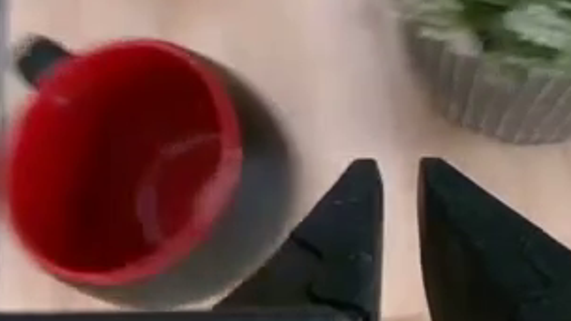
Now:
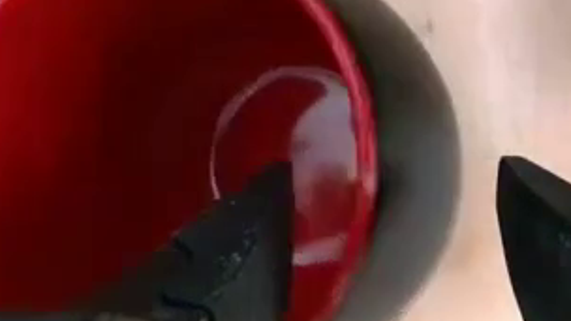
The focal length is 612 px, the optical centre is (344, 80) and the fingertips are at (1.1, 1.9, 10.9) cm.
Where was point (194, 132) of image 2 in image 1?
[134, 176]
